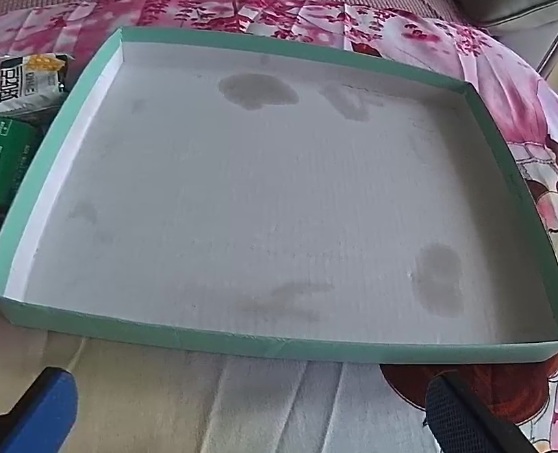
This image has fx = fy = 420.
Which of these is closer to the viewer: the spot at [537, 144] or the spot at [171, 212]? The spot at [171, 212] is nearer the lens.
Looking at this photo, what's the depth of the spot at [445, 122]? It's roughly 12.8 inches from the lens.
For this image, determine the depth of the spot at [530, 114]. I'd say 14.7 inches.
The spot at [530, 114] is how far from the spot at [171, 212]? The distance is about 14.6 inches.
